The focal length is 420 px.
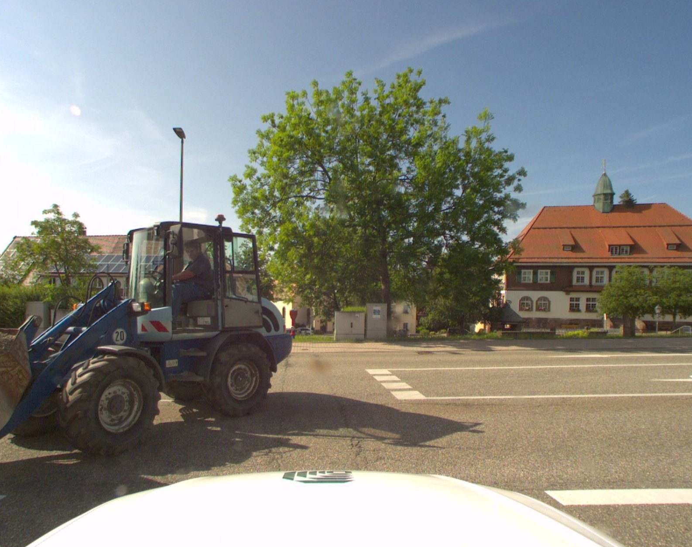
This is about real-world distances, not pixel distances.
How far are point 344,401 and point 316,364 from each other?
400 centimetres

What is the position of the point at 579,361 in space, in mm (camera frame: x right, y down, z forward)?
(6102, 2333, 11618)

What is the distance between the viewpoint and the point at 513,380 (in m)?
8.61

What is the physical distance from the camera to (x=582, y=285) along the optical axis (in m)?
57.9

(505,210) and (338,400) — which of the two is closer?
(338,400)

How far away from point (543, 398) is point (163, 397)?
19.4 feet

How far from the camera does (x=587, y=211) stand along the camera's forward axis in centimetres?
6384

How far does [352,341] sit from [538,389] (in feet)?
28.0

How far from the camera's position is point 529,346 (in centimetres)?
1485

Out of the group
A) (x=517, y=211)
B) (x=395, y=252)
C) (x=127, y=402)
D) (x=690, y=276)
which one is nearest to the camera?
(x=127, y=402)

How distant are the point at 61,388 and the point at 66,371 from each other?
0.18 metres

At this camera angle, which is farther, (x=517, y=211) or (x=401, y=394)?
(x=517, y=211)

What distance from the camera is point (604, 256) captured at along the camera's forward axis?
57.5 meters

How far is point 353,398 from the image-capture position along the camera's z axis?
6.87 meters

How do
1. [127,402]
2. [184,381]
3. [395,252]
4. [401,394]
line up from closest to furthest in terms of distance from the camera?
[127,402]
[184,381]
[401,394]
[395,252]

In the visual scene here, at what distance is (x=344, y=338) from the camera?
52.9ft

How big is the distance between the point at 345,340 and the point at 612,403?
32.8ft

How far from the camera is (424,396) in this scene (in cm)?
709

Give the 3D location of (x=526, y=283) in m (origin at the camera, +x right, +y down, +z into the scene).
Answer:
(23.72, 1.49, 58.93)

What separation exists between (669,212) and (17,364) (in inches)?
2933

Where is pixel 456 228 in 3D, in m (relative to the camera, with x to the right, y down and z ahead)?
(4.28, -1.69, 17.61)

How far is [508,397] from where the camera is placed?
7.22 meters

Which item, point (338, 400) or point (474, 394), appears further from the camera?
point (474, 394)
